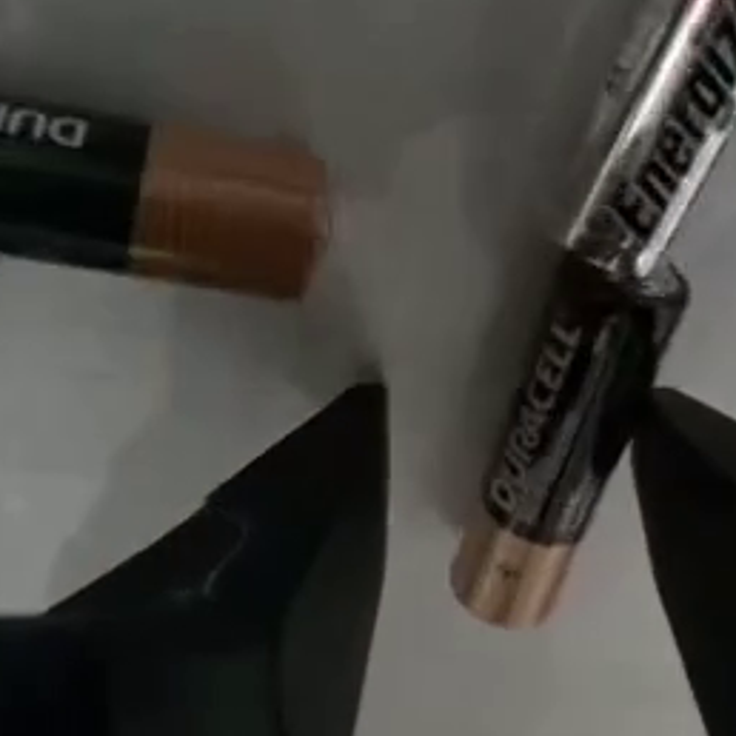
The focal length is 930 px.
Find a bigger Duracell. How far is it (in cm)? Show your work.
Location: (15, 169)
Edge pixels: (0, 252), (27, 101)
Span in pixels = √((27 − 0)² + (252 − 101)²) = 153 px
Real span ≈ 1.3 cm
Distance = focal length × real span ÷ span in pixels = 930 × 1.3 ÷ 153 = 7.9 cm
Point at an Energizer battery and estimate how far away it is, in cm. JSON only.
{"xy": [728, 7], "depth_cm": 8.1}
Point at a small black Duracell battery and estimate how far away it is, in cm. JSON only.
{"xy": [563, 443], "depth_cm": 9.7}
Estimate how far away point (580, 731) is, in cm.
14.8
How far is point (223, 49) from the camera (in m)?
0.085
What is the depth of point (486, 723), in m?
0.143
